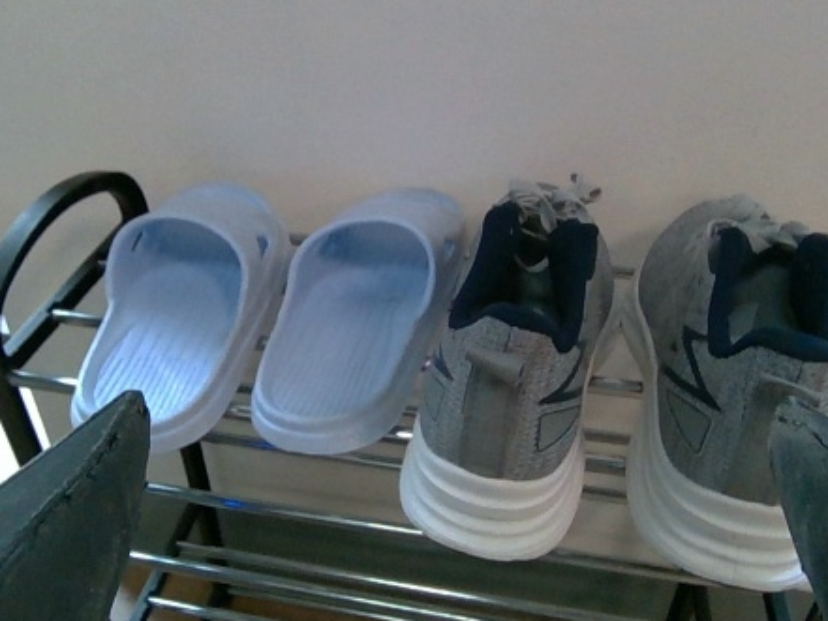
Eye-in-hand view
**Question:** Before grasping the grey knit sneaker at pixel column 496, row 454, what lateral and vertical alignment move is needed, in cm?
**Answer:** 3.2 centimetres to the right, 15.5 centimetres down

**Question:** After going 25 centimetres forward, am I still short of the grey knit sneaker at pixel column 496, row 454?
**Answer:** No

